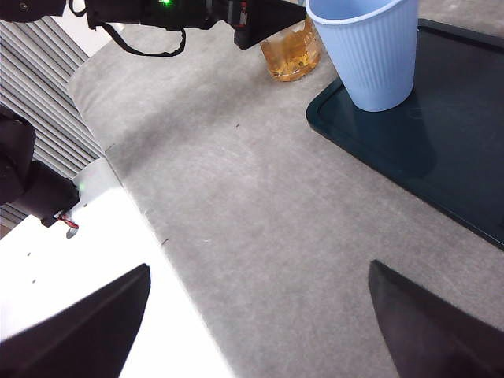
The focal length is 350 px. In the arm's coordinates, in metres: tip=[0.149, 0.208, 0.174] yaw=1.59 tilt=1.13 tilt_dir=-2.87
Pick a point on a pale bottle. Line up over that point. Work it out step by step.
Pale bottle: at (290, 53)
Where the gripper would land: (366, 371)
Offset right in the image ≈ -0.012 m
Offset up in the image ≈ 0.302 m
Image right, in the arm's axes = (cos(yaw), sin(yaw)) = (cos(1.59), sin(1.59)) = (-0.019, 1.000)
Image up, in the arm's axes = (-sin(yaw), cos(yaw)) = (-1.000, -0.019)
Move = offset right × image right + offset up × image up = -0.012 × (-0.019, 1.000) + 0.302 × (-1.000, -0.019) = (-0.302, -0.018) m
Target = tip + move = (0.149, 0.208) + (-0.302, -0.018) = (-0.153, 0.190) m
Length of the move = √((-0.302)² + (-0.018)²) = 0.303 m
Lined up to begin with (within 0.02 m)? 0.303 ≥ 0.02, so no
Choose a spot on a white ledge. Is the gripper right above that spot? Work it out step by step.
White ledge: at (95, 260)
Where the gripper would land: (366, 371)
Offset right in the image ≈ -0.270 m
Offset up in the image ≈ 0.133 m
Image right, in the arm's axes = (cos(yaw), sin(yaw)) = (cos(1.59), sin(1.59)) = (-0.019, 1.000)
Image up, in the arm's axes = (-sin(yaw), cos(yaw)) = (-1.000, -0.019)
Move = offset right × image right + offset up × image up = -0.270 × (-0.019, 1.000) + 0.133 × (-1.000, -0.019) = (-0.128, -0.273) m
Target = tip + move = (0.149, 0.208) + (-0.128, -0.273) = (0.021, -0.065) m
Length of the move = √((-0.128)² + (-0.273)²) = 0.302 m
Lined up (within 0.02 m)? 0.302 ≥ 0.02, so no
